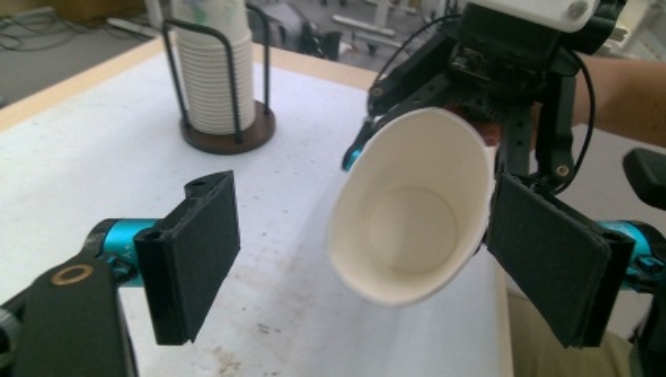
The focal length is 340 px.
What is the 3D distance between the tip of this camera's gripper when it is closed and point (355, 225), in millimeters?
69

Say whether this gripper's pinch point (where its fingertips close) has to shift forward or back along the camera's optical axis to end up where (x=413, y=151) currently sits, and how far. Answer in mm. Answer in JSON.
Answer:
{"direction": "forward", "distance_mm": 62}

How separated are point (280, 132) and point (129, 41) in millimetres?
2156

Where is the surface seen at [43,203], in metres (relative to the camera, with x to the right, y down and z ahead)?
(-0.249, 0.013, 0.291)

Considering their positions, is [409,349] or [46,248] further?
[46,248]

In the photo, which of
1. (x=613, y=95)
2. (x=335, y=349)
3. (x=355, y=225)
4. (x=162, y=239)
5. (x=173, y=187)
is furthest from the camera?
(x=173, y=187)

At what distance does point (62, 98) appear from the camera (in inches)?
15.92

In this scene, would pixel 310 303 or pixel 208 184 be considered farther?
pixel 310 303

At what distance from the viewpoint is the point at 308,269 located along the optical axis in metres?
0.274

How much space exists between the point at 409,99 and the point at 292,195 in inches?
6.97

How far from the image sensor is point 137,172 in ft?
1.084

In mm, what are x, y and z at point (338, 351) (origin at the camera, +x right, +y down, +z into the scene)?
(4, 110, 230)

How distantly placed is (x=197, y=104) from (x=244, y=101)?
4.7cm

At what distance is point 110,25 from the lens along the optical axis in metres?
2.109

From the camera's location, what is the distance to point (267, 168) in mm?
357

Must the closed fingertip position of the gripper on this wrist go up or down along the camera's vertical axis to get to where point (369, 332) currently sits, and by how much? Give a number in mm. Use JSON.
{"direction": "down", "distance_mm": 95}

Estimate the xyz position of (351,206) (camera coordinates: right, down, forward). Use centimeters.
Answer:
(0.9, 0.9, 18.0)

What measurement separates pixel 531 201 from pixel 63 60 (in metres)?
2.349

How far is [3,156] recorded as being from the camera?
0.326 meters

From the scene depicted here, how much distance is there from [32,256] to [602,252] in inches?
13.30

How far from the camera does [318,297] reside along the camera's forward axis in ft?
0.844

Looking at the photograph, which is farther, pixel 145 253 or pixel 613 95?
pixel 613 95

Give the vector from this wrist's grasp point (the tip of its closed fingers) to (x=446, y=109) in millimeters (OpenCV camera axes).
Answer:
(53, -51, 73)

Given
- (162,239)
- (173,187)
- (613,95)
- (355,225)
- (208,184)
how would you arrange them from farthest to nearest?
(173,187) > (613,95) > (355,225) > (208,184) > (162,239)

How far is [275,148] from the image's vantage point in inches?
15.10

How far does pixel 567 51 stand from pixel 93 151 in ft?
1.325

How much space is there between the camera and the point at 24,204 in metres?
0.287
